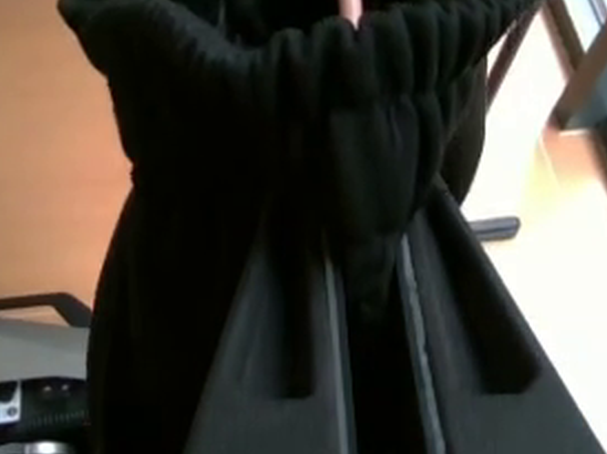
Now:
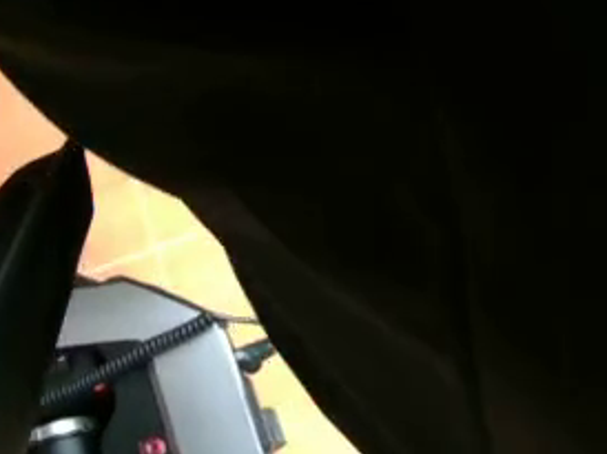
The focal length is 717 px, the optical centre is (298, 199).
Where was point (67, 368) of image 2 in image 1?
[67, 397]
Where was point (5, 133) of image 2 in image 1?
[46, 160]
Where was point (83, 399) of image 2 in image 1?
[71, 429]
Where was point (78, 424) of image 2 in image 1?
[61, 449]
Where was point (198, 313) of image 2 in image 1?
hidden
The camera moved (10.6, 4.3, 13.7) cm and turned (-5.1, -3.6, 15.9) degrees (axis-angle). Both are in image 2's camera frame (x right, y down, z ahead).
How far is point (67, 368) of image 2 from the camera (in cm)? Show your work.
Match in image 1: (67, 397)
Lens distortion: small
Without the rotation = (67, 397) rotated by (5.1, 3.6, -15.9) degrees = (172, 375)
Shift in x = 172 − 67 = 105 px
Pixels from centre = 172 − 298 = -126 px
Depth = (focal length × move right − pixels from centre × move ahead) / shift = (717 × 10.6 − (-126) × 13.7) / 105 = (7600.2 − (-1726.2)) / 105 = 9326.4 / 105 = 88.8 cm
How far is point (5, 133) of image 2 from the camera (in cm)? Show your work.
Match in image 1: (46, 160)
Lens distortion: small
Without the rotation = (46, 160) rotated by (5.1, 3.6, -15.9) degrees = (84, 161)
Shift in x = 84 − 5 = 79 px
Pixels from centre = 84 − 298 = -214 px
Depth = (focal length × move right − pixels from centre × move ahead) / shift = (717 × 10.6 − (-214) × 13.7) / 79 = (7600.2 − (-2931.8)) / 79 = 10532 / 79 = 133.3 cm
